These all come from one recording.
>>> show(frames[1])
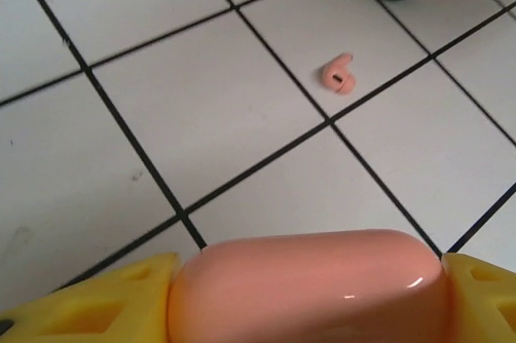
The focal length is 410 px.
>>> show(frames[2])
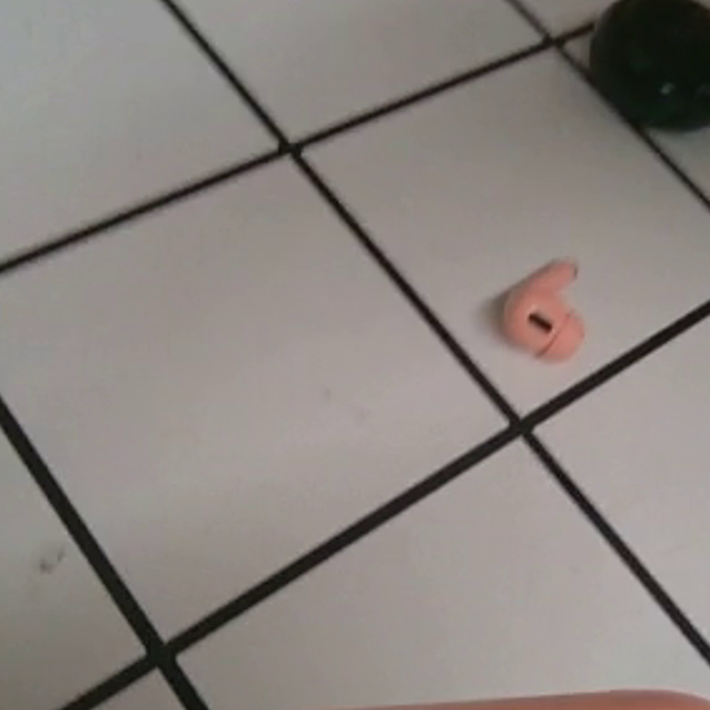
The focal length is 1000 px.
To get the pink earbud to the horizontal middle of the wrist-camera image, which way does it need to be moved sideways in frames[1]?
left
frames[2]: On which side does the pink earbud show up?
right
